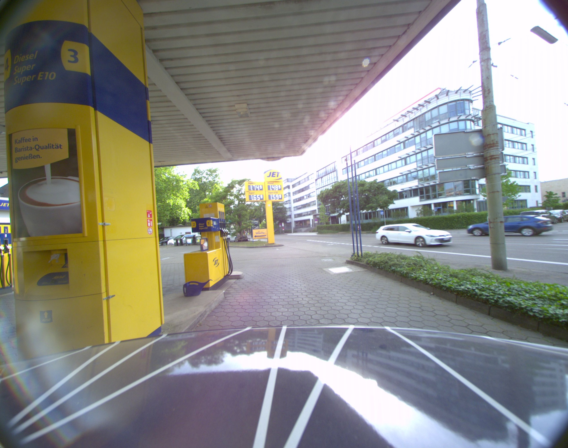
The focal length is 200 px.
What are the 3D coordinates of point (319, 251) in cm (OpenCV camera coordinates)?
(250, 187, 1456)

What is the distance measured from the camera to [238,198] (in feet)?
86.0

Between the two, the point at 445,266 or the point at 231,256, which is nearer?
the point at 445,266

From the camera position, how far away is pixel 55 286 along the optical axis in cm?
197

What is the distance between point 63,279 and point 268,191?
19.5 m

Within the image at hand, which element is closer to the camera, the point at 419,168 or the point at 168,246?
the point at 168,246

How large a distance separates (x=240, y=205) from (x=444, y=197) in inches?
1258

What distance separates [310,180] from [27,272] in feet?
231

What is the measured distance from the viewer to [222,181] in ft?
199

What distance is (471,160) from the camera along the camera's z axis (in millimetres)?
6179

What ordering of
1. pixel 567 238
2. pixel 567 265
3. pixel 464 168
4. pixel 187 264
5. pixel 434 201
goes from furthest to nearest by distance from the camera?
pixel 434 201, pixel 567 238, pixel 567 265, pixel 464 168, pixel 187 264

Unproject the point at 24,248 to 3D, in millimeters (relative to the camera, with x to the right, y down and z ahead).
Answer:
(-2278, 192, 1746)

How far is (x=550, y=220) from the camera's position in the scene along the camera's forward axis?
12.7 metres

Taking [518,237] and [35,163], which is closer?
[35,163]

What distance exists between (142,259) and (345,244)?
17738 mm

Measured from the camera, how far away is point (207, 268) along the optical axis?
4727mm

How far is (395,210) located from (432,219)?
573 inches

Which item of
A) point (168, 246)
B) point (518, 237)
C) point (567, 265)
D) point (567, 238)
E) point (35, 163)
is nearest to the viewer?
point (35, 163)

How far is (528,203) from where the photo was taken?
4356 cm

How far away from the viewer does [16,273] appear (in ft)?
5.72

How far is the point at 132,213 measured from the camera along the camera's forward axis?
2.43 m

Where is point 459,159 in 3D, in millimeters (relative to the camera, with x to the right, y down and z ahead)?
(5505, -2106, 6311)

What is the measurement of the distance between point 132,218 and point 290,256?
35.2 feet
